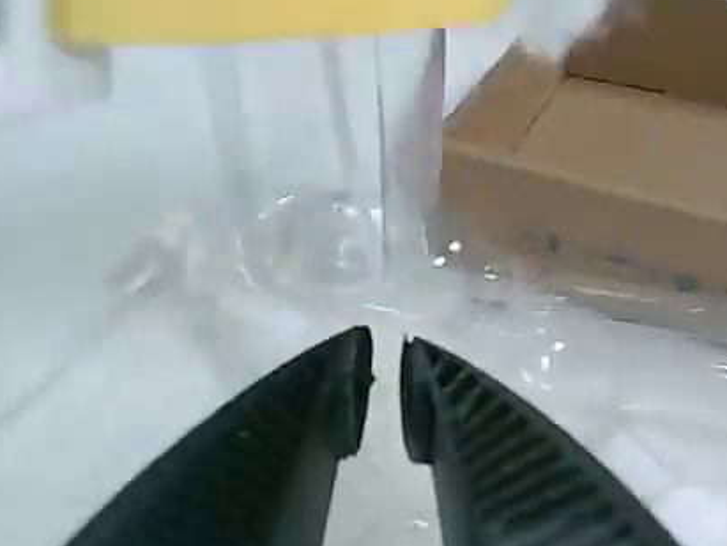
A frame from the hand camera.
distance from camera to point x=701, y=113? [millimeters]
387 millimetres.
How far is point x=701, y=113 from point x=480, y=189? [millimeters]
164 millimetres.
Estimate how far from the lens point x=480, y=189 is. [millimeters]
295 millimetres.
